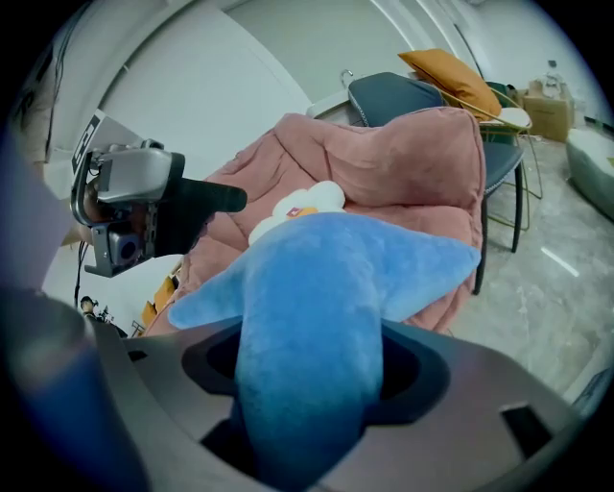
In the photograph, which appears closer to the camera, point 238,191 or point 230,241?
point 238,191

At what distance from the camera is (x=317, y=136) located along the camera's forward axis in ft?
1.394

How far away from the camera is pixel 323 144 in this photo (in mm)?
421

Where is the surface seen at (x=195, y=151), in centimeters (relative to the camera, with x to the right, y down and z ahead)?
(-83.5, -68.7, 76.3)

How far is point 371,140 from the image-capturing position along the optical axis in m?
0.265

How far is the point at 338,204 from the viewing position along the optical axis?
0.401m

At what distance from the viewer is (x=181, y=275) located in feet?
0.924

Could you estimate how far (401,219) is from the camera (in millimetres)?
249

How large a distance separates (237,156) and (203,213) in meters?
0.561

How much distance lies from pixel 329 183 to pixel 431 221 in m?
0.310

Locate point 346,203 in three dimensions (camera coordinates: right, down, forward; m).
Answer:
(0.108, -0.136, 0.432)

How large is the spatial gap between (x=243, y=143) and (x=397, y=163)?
1.037 meters

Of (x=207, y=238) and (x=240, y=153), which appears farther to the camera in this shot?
(x=240, y=153)

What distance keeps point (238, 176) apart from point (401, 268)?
0.617 metres

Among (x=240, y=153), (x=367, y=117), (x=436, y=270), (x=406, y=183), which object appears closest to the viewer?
(x=436, y=270)

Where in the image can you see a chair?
(404, 97)

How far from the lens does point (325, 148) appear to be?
0.419 meters

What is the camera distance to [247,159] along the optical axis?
1.658ft
